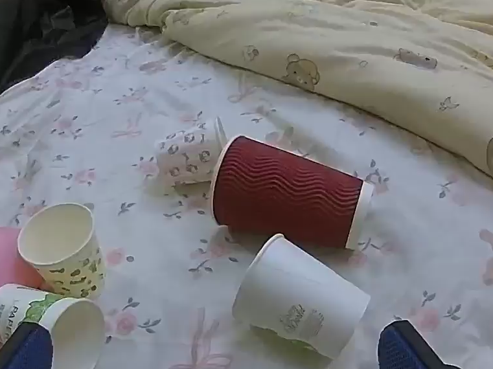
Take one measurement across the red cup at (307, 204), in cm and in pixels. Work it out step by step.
Physical size ≈ 12.7 cm
Edge pixels: (213, 176), (362, 220)
Size in pixels = √((362 - 213)² + (220 - 176)²) = 155 px
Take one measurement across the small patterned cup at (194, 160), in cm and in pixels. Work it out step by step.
Physical size ≈ 5.7 cm
Edge pixels: (183, 130), (203, 181)
Size in pixels = √((203 - 183)² + (181 - 130)²) = 55 px
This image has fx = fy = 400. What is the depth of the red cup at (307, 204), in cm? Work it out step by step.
Depth = focal length × physical size / size in pixels = 400 × 12.7 / 155 = 32.8 cm
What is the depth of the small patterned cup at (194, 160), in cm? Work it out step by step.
Depth = focal length × physical size / size in pixels = 400 × 5.7 / 55 = 41.5 cm
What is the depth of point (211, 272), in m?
0.342
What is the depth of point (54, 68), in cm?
72.6
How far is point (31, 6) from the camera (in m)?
0.862
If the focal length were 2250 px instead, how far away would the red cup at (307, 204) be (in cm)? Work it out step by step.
Depth = focal length × physical size / size in pixels = 2250 × 12.7 / 155 = 184.4 cm
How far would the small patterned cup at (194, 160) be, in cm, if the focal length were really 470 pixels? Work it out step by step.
Depth = focal length × physical size / size in pixels = 470 × 5.7 / 55 = 48.7 cm
